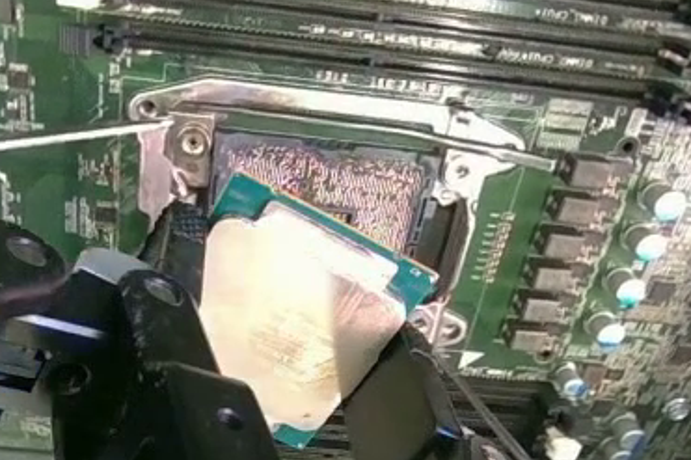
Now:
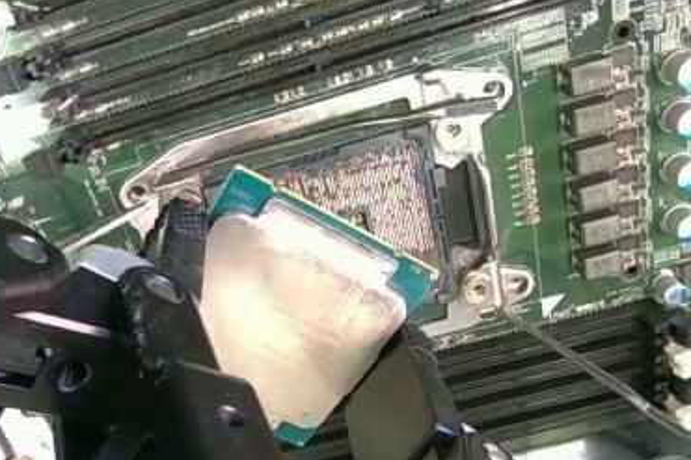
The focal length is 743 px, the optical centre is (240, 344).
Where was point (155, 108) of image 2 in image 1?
[202, 34]
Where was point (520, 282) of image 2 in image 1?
[454, 329]
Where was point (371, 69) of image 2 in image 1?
[414, 86]
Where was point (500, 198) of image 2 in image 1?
[471, 248]
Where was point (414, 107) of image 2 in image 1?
[436, 136]
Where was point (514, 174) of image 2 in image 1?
[491, 232]
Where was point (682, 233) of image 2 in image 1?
[602, 337]
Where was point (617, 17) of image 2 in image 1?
[628, 132]
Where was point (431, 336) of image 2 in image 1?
hidden
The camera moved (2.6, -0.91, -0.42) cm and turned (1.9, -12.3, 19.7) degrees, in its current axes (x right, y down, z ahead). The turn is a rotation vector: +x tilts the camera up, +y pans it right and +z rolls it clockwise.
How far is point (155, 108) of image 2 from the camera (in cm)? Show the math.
In image 1: (202, 34)
Lens distortion: small
With the camera's turn undone = (202, 34) rotated by (-1.9, 12.3, -19.7) degrees = (261, 66)
Disparity in x = 261 - 155 = 106 px
Pixels from centre = 261 - 240 = 21 px
Depth = (focal length * move right - pixels from centre * move ahead) / disparity = (743 * 2.6 - 21 * (-0.42)) / 106 = (1931.8 - (-8.82)) / 106 = 1940.62 / 106 = 18.3 cm
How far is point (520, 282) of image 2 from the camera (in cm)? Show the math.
In image 1: (454, 329)
Lens distortion: small
With the camera's turn undone = (454, 329) rotated by (-1.9, 12.3, -19.7) degrees = (622, 247)
Disparity in x = 622 - 520 = 102 px
Pixels from centre = 622 - 240 = 382 px
Depth = (focal length * move right - pixels from centre * move ahead) / disparity = (743 * 2.6 - 382 * (-0.42)) / 102 = (1931.8 - (-160.44)) / 102 = 2092.24 / 102 = 20.5 cm
